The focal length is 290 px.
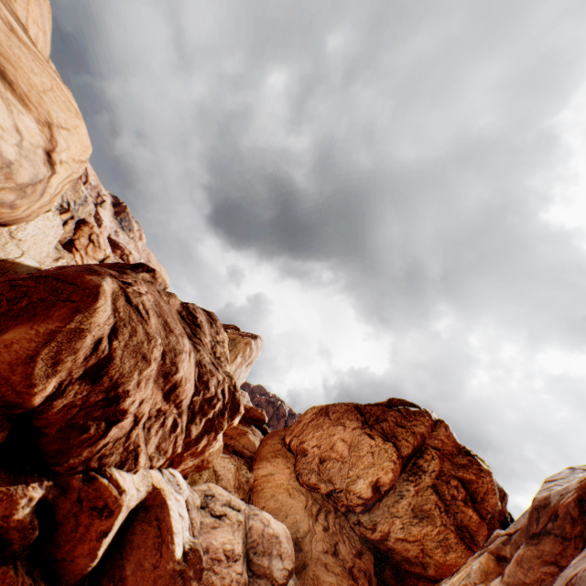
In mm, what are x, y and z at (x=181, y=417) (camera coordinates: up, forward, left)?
(-7364, 17391, 6603)

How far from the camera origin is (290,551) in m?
22.8

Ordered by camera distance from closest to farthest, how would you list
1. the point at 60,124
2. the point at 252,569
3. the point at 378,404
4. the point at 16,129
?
the point at 16,129 → the point at 60,124 → the point at 252,569 → the point at 378,404

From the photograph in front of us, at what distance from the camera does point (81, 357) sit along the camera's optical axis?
1200 centimetres

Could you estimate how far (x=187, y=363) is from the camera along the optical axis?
17766 mm

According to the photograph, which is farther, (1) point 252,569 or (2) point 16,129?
(1) point 252,569

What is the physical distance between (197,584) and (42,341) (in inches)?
485

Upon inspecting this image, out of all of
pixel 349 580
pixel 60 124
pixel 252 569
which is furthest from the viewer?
pixel 349 580

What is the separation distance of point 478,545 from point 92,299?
32592mm

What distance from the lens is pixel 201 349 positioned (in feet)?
67.7

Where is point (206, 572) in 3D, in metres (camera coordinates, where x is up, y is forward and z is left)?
(-19.24, 20.16, 5.95)

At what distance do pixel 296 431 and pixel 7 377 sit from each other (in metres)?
30.8

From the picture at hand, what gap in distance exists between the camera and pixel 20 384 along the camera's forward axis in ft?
33.3

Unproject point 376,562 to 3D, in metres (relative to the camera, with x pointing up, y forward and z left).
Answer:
(-26.62, 28.92, -8.27)

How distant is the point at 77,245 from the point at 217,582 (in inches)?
1843

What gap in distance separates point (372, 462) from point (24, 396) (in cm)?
2729

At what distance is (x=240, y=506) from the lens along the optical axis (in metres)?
24.1

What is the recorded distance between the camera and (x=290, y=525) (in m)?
29.1

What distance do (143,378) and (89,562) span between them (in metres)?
6.74

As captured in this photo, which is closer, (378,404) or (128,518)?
(128,518)

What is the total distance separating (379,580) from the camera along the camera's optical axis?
27938 millimetres

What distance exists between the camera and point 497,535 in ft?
43.3
